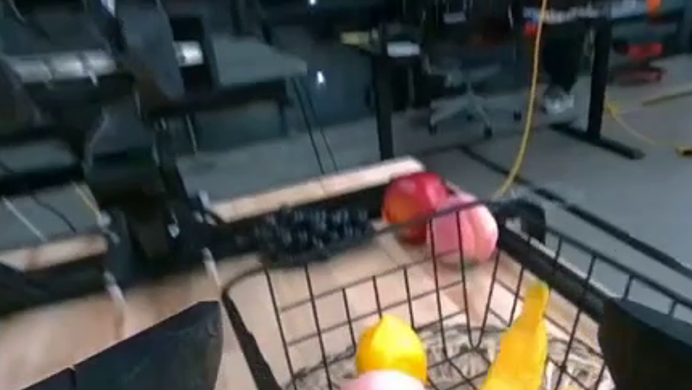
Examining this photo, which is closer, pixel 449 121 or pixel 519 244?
pixel 519 244

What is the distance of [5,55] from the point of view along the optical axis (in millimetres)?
311

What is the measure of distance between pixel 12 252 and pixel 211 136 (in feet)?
9.924

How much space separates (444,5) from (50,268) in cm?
194.7

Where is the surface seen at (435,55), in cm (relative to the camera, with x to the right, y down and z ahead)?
(39.5, -60.6, 230.3)

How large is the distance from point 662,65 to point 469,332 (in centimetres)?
493.0

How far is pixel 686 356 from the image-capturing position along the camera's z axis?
0.252 feet

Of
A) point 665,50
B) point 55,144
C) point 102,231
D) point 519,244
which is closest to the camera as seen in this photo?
point 519,244

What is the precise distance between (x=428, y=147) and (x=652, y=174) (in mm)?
1278

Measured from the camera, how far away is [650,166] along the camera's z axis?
269.8 centimetres

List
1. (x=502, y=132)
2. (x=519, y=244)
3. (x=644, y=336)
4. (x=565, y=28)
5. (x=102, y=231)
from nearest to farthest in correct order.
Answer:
(x=644, y=336), (x=519, y=244), (x=102, y=231), (x=565, y=28), (x=502, y=132)

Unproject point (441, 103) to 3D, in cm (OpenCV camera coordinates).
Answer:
(67.4, -63.0, 365.1)

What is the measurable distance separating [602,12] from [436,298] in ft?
8.383

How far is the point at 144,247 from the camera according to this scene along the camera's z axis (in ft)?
1.962

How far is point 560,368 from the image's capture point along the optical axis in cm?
38.8

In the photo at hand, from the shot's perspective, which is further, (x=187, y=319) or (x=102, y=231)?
(x=102, y=231)

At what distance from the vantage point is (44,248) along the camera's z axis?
709 mm

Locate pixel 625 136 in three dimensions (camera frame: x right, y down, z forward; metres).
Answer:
(1.713, -0.360, 3.124)

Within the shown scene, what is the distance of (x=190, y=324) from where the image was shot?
0.091 meters

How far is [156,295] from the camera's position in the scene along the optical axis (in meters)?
0.571

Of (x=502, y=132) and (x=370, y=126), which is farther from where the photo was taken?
(x=370, y=126)

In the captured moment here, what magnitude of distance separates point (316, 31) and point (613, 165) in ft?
6.854

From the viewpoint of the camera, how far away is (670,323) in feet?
0.281
